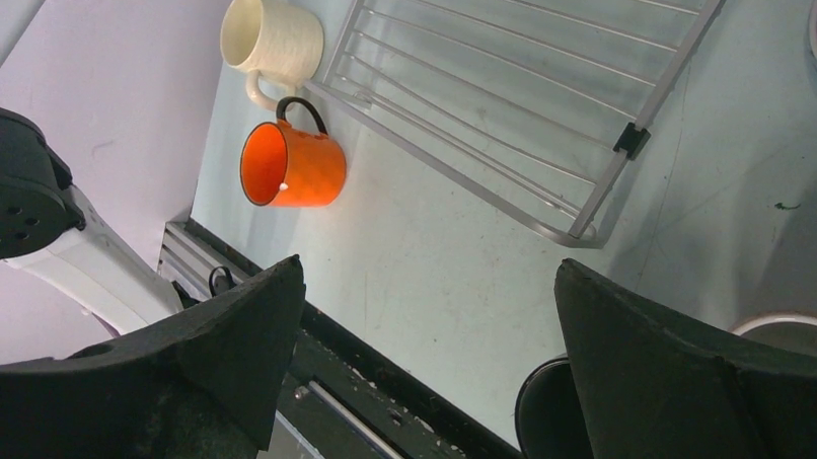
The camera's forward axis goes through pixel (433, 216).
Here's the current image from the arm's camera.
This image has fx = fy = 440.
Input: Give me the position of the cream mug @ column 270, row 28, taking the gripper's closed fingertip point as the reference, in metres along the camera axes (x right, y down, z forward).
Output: (-0.181, -0.226, 0.336)
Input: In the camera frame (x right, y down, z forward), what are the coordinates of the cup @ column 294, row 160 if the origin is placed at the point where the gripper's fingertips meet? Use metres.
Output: (-0.140, -0.074, 0.297)
